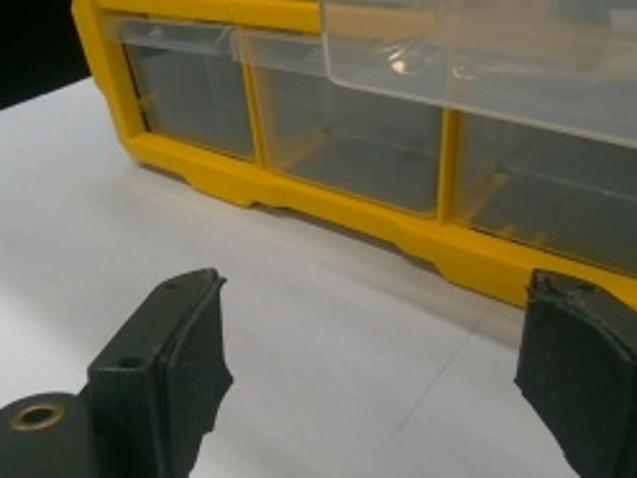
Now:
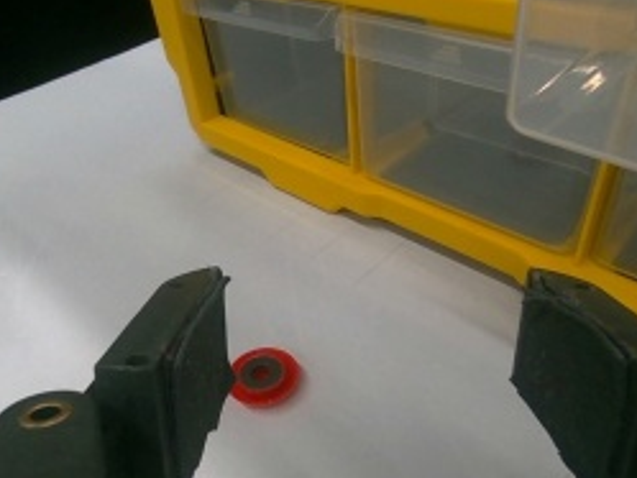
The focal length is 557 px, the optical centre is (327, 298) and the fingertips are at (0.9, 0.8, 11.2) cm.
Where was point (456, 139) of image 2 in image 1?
[351, 141]
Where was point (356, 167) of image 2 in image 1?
[263, 164]
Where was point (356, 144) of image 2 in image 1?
[260, 144]
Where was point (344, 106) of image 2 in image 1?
[246, 110]
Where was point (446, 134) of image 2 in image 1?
[343, 137]
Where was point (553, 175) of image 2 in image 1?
[427, 162]
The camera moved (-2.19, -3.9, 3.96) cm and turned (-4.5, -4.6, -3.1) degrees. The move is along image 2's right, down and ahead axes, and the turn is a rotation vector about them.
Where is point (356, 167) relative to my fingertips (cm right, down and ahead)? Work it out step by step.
Match in image 1: (263, 164)
Lens distortion: small
With the camera's turn undone = (263, 164) rotated by (4.5, 4.6, 3.1) degrees = (316, 115)
Shift in y = 115 - 167 = -52 px
Pixels from centre = 115 - 298 = -183 px
Depth = (focal length × move down - pixels from centre × move ahead) / shift = (557 × (-3.9) - (-183) × 3.96) / (-52) = (-2172.3 - (-724.68)) / (-52) = -1447.62 / (-52) = 27.8 cm
Right of the camera = (x - centre x) × depth / focal length = (356 - 327) × 27.8 / 557 = 1.4 cm
Down from the camera = (y - centre y) × depth / focal length = (167 - 298) × 27.8 / 557 = -6.5 cm
From the fingertips = (right, down, depth) - fingertips = (1.4, -6.5, 27.8) - (0.9, 0.8, 11.2) = (0.5, -7.3, 16.6) cm
Between the fingers? no
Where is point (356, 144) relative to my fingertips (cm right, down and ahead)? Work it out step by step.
Match in image 1: (260, 144)
Lens distortion: small
With the camera's turn undone = (260, 144) rotated by (4.5, 4.6, 3.1) degrees = (314, 95)
Shift in y = 95 - 144 = -49 px
Pixels from centre = 95 - 298 = -203 px
Depth = (focal length × move down - pixels from centre × move ahead) / shift = (557 × (-3.9) - (-203) × 3.96) / (-49) = (-2172.3 - (-803.88)) / (-49) = -1368.42 / (-49) = 27.9 cm
Right of the camera = (x - centre x) × depth / focal length = (356 - 327) × 27.9 / 557 = 1.5 cm
Down from the camera = (y - centre y) × depth / focal length = (144 - 298) × 27.9 / 557 = -7.7 cm
From the fingertips = (right, down, depth) - fingertips = (1.5, -7.7, 27.9) - (0.9, 0.8, 11.2) = (0.6, -8.5, 16.7) cm
Between the fingers? no
